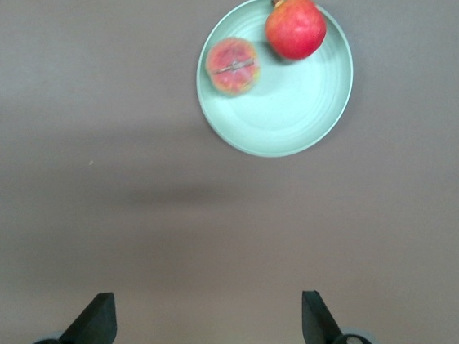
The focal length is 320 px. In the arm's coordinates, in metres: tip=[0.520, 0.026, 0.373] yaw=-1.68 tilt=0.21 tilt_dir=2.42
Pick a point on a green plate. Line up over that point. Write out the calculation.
Green plate: at (297, 100)
Where the gripper would land: (247, 154)
Offset right in the image ~ 0.077 m
Offset up in the image ~ 0.086 m
Image right, in the arm's axes = (cos(yaw), sin(yaw)) = (cos(-1.68), sin(-1.68)) = (-0.109, -0.994)
Image up, in the arm's axes = (-sin(yaw), cos(yaw)) = (0.994, -0.109)
Move = offset right * image right + offset up * image up = 0.077 * (-0.109, -0.994) + 0.086 * (0.994, -0.109) = (0.077, -0.086) m
Goal = tip + move = (0.520, 0.026) + (0.077, -0.086) = (0.597, -0.060) m
Distance to move = sqrt(0.077**2 + (-0.086)**2) = 0.115 m
Lined up before moving (within 0.02 m)? 0.115 >= 0.02, so no
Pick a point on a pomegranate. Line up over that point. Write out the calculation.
Pomegranate: at (296, 24)
Where the gripper would land: (247, 154)
Offset right in the image ~ 0.065 m
Offset up in the image ~ 0.182 m
Image right, in the arm's axes = (cos(yaw), sin(yaw)) = (cos(-1.68), sin(-1.68)) = (-0.109, -0.994)
Image up, in the arm's axes = (-sin(yaw), cos(yaw)) = (0.994, -0.109)
Move = offset right * image right + offset up * image up = 0.065 * (-0.109, -0.994) + 0.182 * (0.994, -0.109) = (0.174, -0.084) m
Goal = tip + move = (0.520, 0.026) + (0.174, -0.084) = (0.694, -0.058) m
Distance to move = sqrt(0.174**2 + (-0.084)**2) = 0.193 m
Lined up before moving (within 0.02 m)? 0.193 >= 0.02, so no
